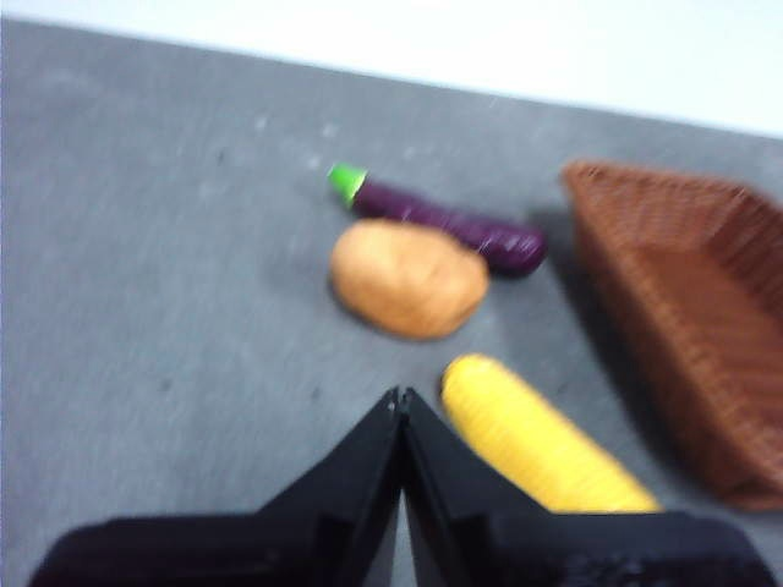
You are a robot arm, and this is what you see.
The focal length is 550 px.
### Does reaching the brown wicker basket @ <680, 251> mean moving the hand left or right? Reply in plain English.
From the hand's current position, the brown wicker basket @ <680, 251> is to the right.

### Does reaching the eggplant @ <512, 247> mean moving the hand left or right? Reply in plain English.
From the hand's current position, the eggplant @ <512, 247> is to the right.

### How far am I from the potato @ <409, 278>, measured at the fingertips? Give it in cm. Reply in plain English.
From the end effector fingertips to the potato @ <409, 278> it is 17.5 centimeters.

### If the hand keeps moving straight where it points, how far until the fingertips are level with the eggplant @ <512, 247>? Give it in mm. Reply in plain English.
The gripper's remaining advance to be level with the eggplant @ <512, 247> is 261 millimeters.

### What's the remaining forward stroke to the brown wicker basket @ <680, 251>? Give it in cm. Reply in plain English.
The brown wicker basket @ <680, 251> lies ahead of the gripper tips, along the gripper axis, by 36.1 centimeters.

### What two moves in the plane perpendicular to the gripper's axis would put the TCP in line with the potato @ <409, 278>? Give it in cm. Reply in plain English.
The in-plane displacement from the gripper axis to the potato @ <409, 278> amounts to 0.5 centimeters to the right and 2.6 centimeters down.

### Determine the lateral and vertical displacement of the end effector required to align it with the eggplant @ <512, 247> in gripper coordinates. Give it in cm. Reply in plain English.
The in-plane displacement from the gripper axis to the eggplant @ <512, 247> amounts to 7.8 centimeters to the right and 3.4 centimeters down.

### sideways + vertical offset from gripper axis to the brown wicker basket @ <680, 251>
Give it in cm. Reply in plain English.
The alignment correction needed for the brown wicker basket @ <680, 251> in gripper coordinates is 24.7 centimeters to the right and 6.5 centimeters down.

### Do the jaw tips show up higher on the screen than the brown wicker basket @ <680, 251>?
No.

